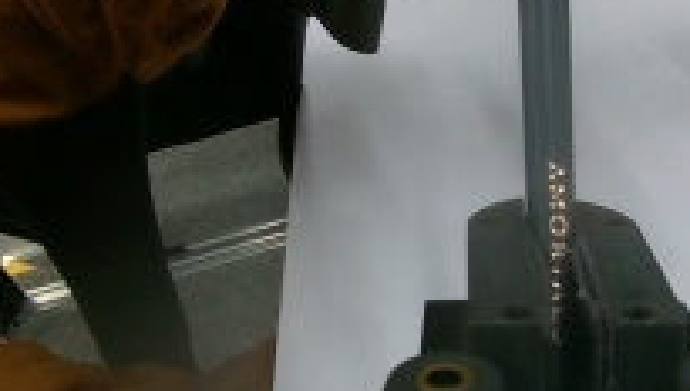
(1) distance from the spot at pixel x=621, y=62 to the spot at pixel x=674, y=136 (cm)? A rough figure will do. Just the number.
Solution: 7
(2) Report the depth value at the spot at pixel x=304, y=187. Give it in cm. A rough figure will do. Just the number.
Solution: 36
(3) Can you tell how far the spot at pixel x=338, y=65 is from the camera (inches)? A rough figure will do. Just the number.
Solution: 18
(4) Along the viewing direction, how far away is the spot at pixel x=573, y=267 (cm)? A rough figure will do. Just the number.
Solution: 9
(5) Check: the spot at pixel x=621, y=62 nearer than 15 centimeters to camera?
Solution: no
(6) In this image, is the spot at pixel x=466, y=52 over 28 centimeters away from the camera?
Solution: yes
